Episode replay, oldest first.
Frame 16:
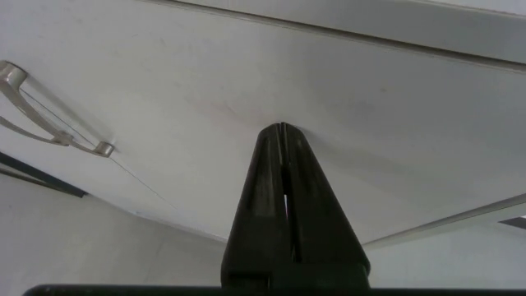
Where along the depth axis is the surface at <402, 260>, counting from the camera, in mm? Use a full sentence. From where the picture was taken, the surface at <402, 260> is about 755 millimetres away.
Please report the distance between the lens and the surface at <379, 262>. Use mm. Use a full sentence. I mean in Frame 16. The camera sees the surface at <379, 262> at a depth of 757 millimetres.
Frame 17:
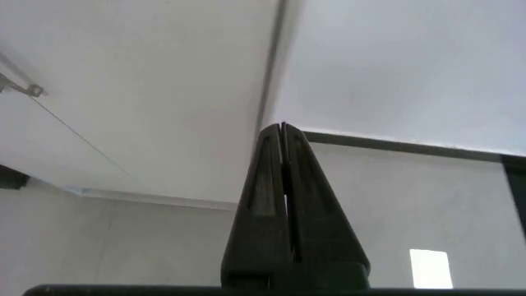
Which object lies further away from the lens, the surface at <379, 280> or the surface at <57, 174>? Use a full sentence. Comparing the surface at <57, 174> and the surface at <379, 280>, the more distant object is the surface at <379, 280>.
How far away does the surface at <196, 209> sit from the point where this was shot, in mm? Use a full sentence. The z-distance from the camera to the surface at <196, 209> is 869 millimetres.
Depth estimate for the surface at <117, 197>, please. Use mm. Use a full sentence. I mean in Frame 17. Looking through the camera, the surface at <117, 197> is about 867 millimetres away.
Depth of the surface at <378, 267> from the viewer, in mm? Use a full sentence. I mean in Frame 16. Along the camera's viewing axis, the surface at <378, 267> is 748 millimetres out.
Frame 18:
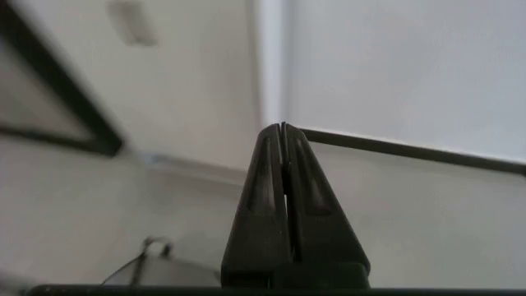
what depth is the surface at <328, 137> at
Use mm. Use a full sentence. Measured from the camera, the surface at <328, 137> is 1123 millimetres away.
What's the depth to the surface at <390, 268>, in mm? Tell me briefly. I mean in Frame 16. The surface at <390, 268> is at a depth of 747 millimetres.
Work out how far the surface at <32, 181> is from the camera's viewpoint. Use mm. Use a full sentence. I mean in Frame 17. Measured from the camera, the surface at <32, 181> is 869 millimetres away.
